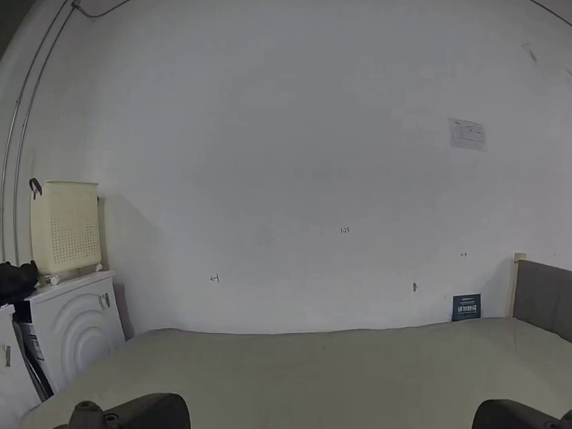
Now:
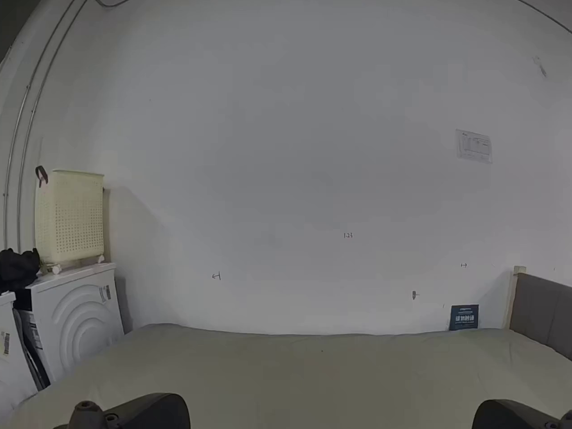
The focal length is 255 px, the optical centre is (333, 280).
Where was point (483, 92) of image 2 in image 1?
[473, 81]
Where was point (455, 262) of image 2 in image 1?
[454, 252]
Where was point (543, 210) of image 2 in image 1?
[541, 196]
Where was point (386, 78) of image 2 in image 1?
[375, 71]
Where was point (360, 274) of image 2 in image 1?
[359, 268]
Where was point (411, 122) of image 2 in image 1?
[402, 113]
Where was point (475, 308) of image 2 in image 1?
[477, 297]
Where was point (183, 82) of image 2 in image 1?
[172, 86]
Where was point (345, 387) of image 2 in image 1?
[348, 383]
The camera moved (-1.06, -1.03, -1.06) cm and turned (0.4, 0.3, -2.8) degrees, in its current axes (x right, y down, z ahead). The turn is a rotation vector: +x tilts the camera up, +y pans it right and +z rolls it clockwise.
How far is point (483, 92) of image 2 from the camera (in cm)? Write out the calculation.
Match in image 1: (473, 81)
Lens distortion: too large to triangulate
Depth by eye ≈ 102.2 cm
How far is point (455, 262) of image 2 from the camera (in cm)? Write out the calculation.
Match in image 1: (454, 252)
Lens distortion: too large to triangulate
Depth by eye ≈ 120.3 cm
